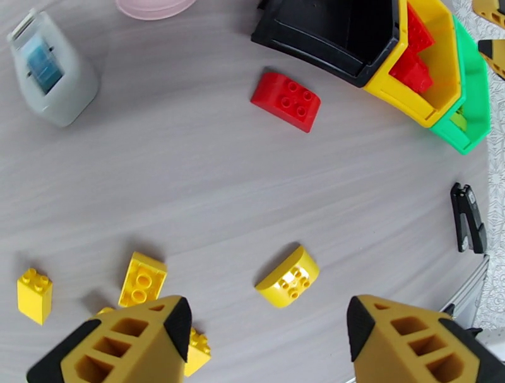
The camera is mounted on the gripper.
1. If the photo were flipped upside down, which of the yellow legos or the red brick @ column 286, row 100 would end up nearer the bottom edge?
The red brick.
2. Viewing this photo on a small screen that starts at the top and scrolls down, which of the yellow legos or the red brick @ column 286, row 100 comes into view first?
The red brick.
